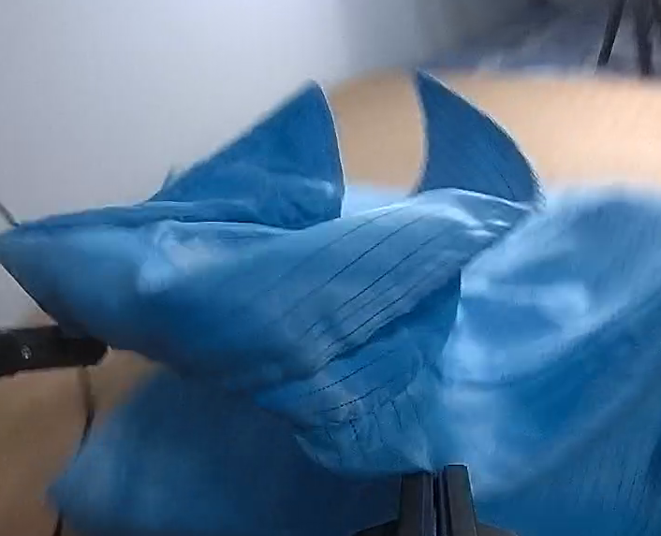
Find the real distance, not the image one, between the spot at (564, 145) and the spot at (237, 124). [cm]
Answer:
around 42.1 cm
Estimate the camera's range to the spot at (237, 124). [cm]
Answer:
around 73.8 cm
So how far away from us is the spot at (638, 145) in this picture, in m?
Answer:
around 0.450 m
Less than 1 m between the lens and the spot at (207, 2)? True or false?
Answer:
true
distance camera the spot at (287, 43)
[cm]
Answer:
around 75.9 cm
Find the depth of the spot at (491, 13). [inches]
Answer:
around 42.3 in
